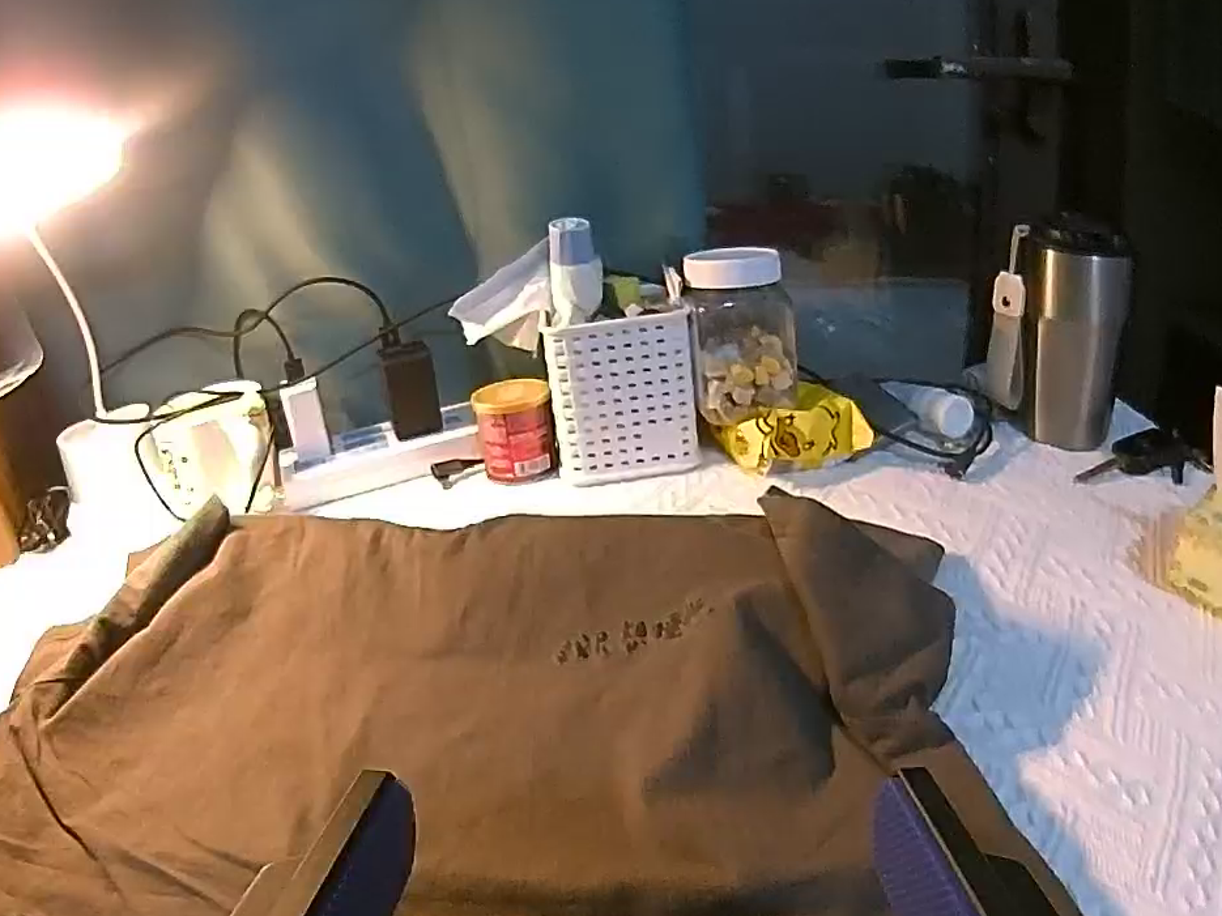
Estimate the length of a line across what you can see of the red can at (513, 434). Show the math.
Physical span ≈ 7.8 cm
Endpoints: (508, 379), (519, 481)
Span in the image = √((519 - 508)² + (481 - 379)²) = 103 px
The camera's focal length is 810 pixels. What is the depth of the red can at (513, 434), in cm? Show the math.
Distance from the camera = focal length · physical span / span in the image = 810 · 7.8 / 103 = 61.3 cm
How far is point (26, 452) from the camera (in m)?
0.58
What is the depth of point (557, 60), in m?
0.49
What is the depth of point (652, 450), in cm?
59.5
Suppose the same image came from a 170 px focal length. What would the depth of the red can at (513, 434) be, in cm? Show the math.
Distance from the camera = focal length · physical span / span in the image = 170 · 7.8 / 103 = 12.9 cm
